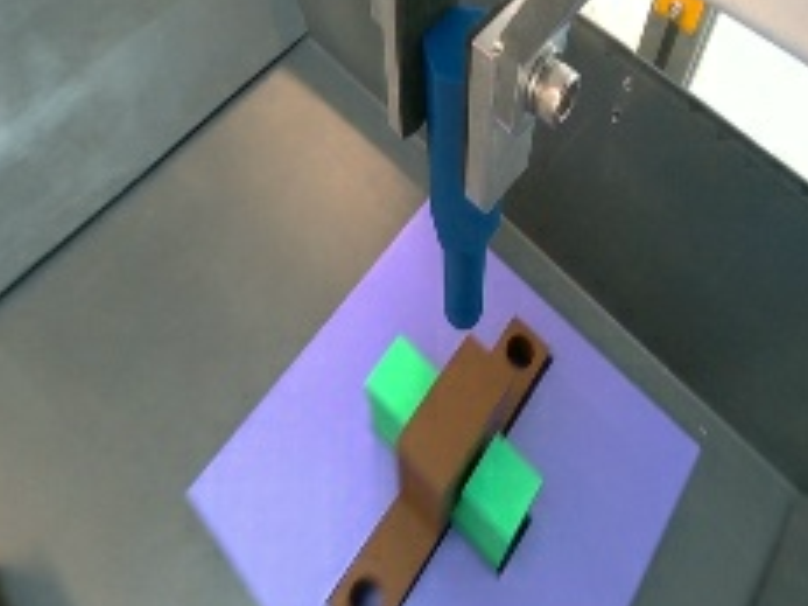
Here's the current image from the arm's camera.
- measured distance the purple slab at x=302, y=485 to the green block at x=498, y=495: 126 mm
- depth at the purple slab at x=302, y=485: 335 mm
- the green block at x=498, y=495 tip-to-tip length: 53 mm
